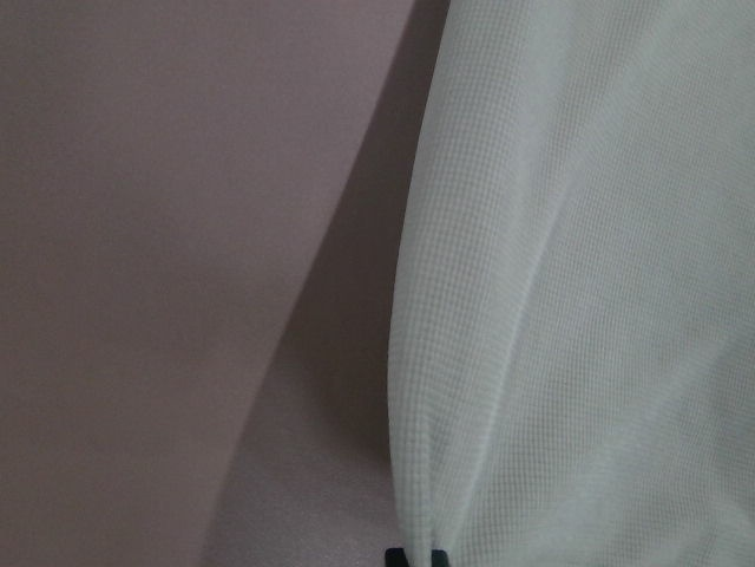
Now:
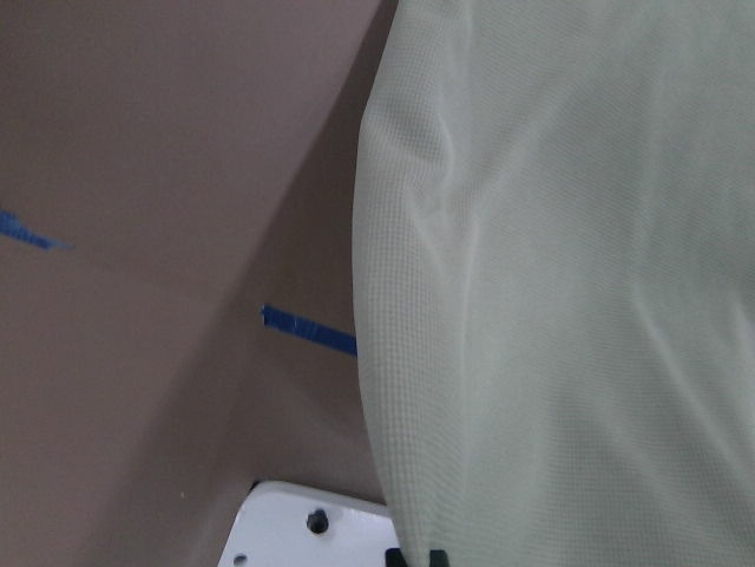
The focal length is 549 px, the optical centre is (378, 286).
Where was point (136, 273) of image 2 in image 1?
out of view
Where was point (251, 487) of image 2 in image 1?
out of view
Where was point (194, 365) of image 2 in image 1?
out of view
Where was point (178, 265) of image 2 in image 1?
out of view
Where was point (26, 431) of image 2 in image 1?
out of view
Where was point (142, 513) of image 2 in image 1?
out of view
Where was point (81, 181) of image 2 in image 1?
out of view
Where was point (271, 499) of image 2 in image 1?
out of view
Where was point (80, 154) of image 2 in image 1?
out of view
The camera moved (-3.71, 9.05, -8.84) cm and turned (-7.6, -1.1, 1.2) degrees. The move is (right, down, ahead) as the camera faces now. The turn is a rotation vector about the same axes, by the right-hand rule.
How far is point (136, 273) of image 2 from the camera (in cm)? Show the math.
Match in image 1: out of view, so can't triangulate
Depth by eye: about 26.5 cm
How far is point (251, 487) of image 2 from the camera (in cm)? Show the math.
Match in image 1: out of view, so can't triangulate
Depth by eye: about 28.9 cm
